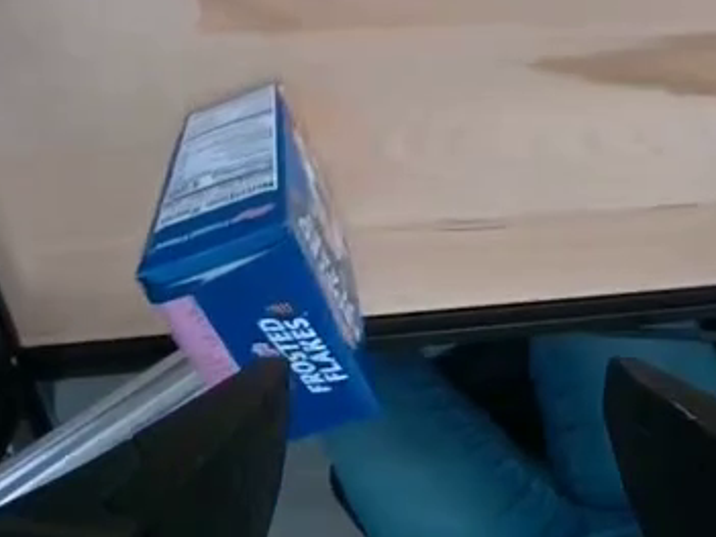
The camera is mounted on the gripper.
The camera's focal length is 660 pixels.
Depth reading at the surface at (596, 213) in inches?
Roughly 12.6 inches.

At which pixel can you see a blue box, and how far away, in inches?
(262, 262), 6.8 inches

